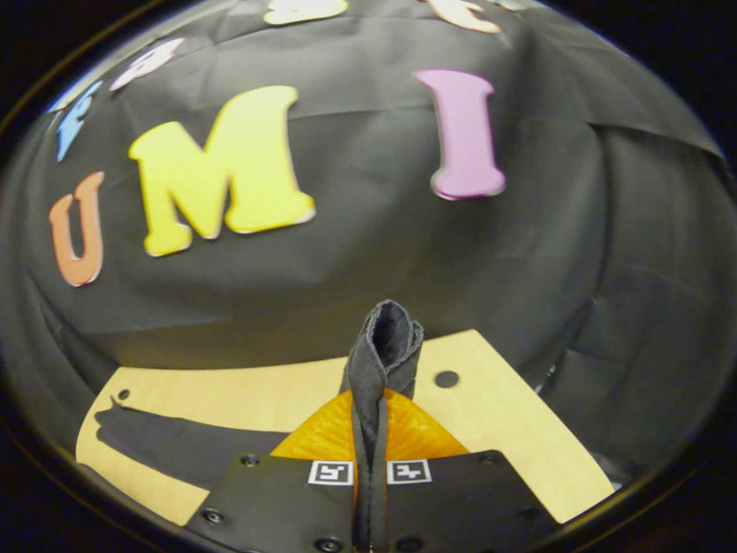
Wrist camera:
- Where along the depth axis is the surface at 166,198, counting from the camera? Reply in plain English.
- The surface at 166,198 is at a depth of 0.352 m.
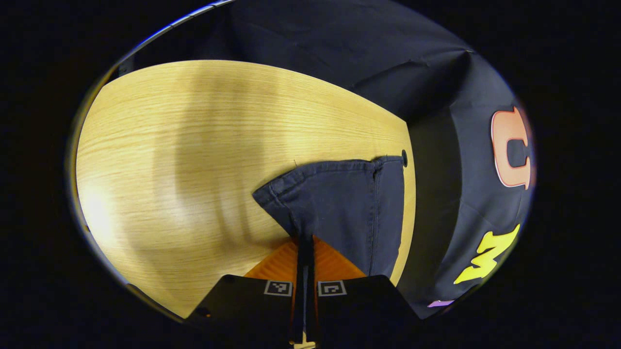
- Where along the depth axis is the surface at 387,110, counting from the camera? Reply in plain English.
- The surface at 387,110 is at a depth of 0.521 m.
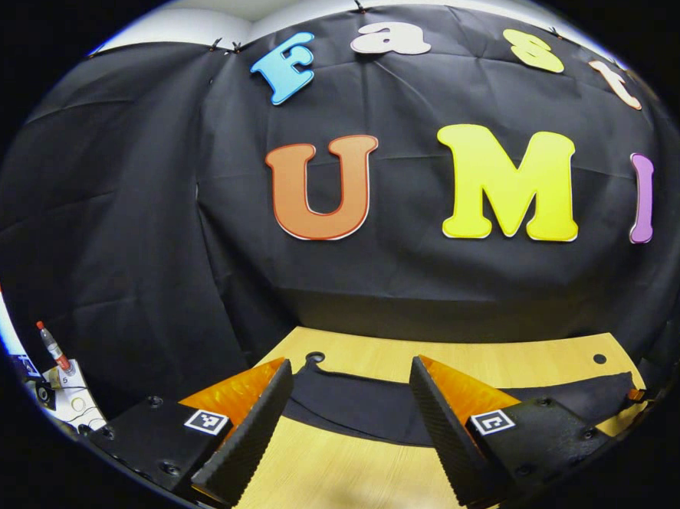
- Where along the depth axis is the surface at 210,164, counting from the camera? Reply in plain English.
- The surface at 210,164 is at a depth of 0.643 m.
